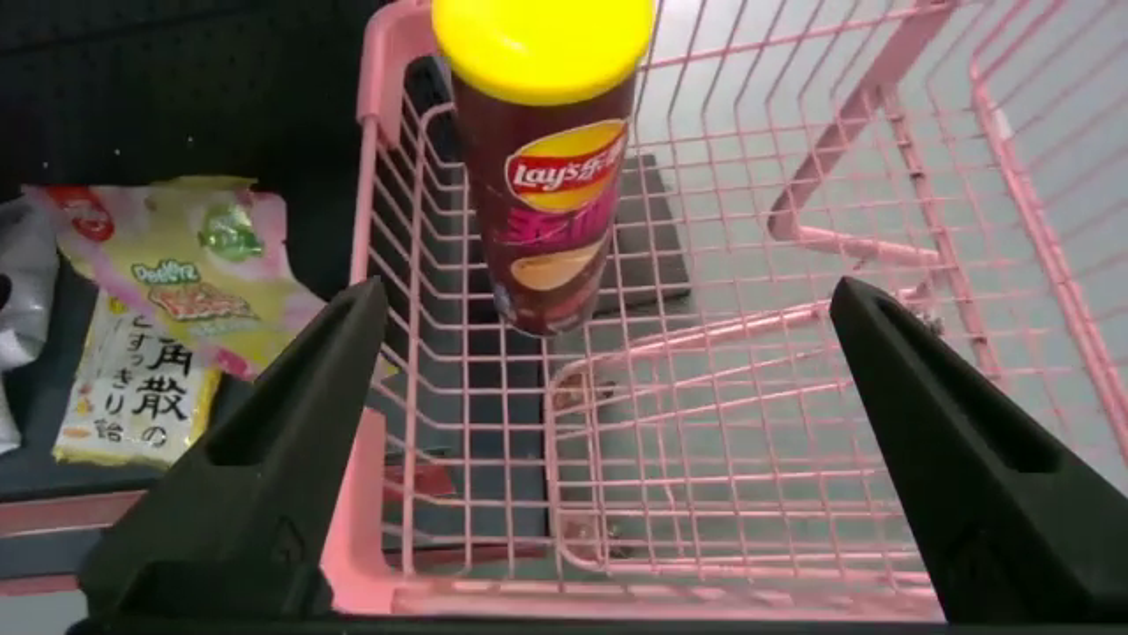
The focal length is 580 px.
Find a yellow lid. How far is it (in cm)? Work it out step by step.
Pixel: (541, 52)
Endpoints: (445, 52), (642, 52)
Apparent size = 642 − 445 = 197 px
Actual size ≈ 6.2 cm
Depth = focal length × actual size / apparent size = 580 × 6.2 / 197 = 18.3 cm
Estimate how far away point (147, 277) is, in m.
0.358
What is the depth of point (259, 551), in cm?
7.2
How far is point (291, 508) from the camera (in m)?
0.080
